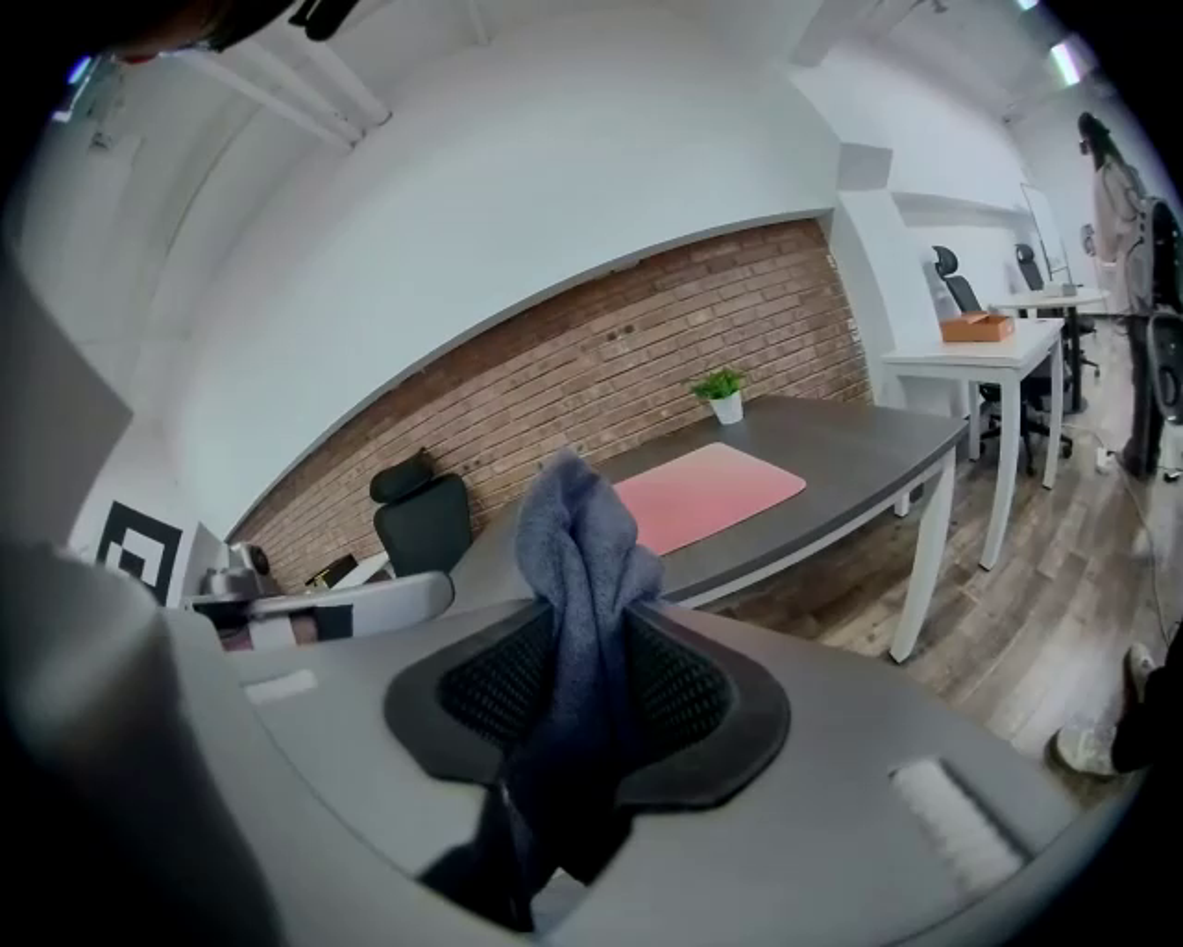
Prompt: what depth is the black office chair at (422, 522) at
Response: about 107.3 cm

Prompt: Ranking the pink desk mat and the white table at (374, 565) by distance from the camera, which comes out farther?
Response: the white table

